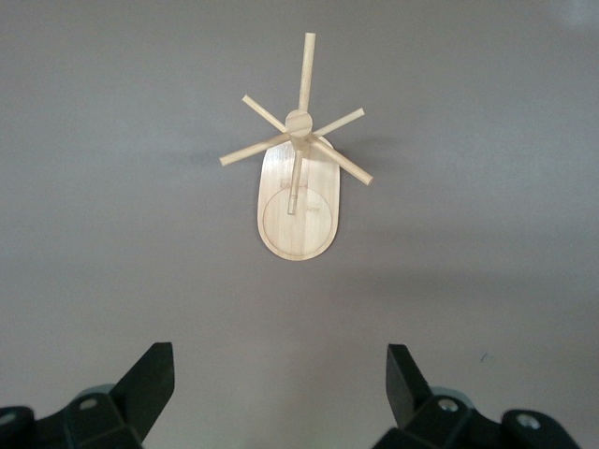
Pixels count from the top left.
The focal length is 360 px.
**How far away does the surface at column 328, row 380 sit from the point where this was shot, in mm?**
668 millimeters

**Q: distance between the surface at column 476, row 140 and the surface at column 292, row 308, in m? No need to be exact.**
0.43 meters

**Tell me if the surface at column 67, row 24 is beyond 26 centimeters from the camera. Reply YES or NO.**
YES

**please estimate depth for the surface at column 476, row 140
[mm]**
611 millimeters

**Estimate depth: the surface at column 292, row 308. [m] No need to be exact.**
0.65 meters

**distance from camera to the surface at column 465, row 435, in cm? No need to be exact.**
10 centimeters

